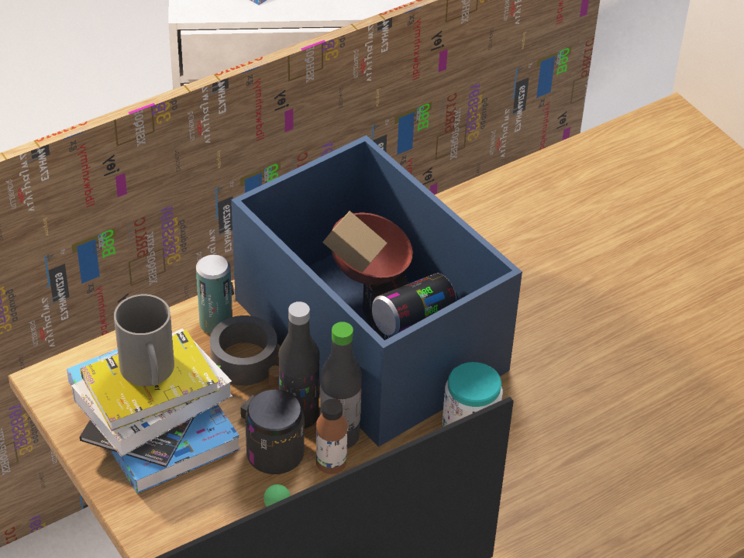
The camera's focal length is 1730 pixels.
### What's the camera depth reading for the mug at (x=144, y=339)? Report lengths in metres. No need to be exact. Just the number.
2.5

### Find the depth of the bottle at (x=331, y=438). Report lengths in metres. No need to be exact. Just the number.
2.5

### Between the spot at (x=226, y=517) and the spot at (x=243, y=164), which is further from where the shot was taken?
spot at (x=243, y=164)

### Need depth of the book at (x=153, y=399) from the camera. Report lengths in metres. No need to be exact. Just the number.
2.5

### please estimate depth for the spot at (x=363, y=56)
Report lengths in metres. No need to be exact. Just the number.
3.1

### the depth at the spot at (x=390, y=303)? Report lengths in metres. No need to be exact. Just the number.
2.6

